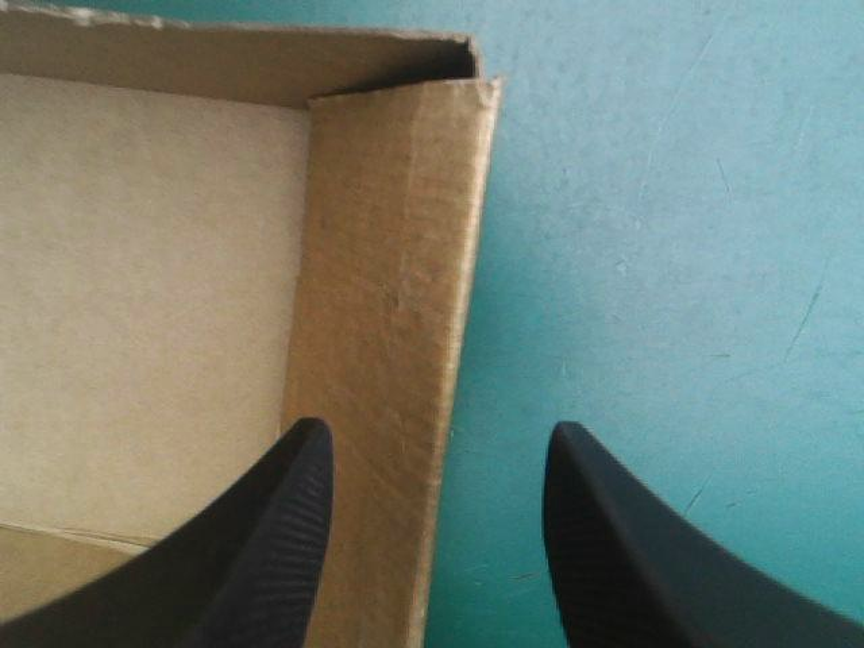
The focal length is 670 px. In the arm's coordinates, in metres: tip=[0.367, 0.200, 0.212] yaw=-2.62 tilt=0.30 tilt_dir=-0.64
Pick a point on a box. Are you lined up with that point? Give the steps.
Box: pixel (238, 203)
Going straight down, the gripper lands at: (474, 348)
Gap right in the picture ≈ -0.086 m
Gap up in the picture ≈ 0.052 m
Picture right, in the arm's axes = (cos(yaw), sin(yaw)) = (cos(-2.62), sin(-2.62)) = (-0.867, -0.498)
Picture up, in the arm's axes = (-sin(yaw), cos(yaw)) = (0.498, -0.867)
Move = gap right · picture right + gap up · picture up = -0.086 · (-0.867, -0.498) + 0.052 · (0.498, -0.867) = (0.100, -0.002) m
Goal = tip + move = (0.367, 0.200) + (0.100, -0.002) = (0.467, 0.198) m
Distance to move = √(0.100² + (-0.002)²) = 0.100 m
Lined up (within 0.02 m)? 0.100 ≥ 0.02, so no
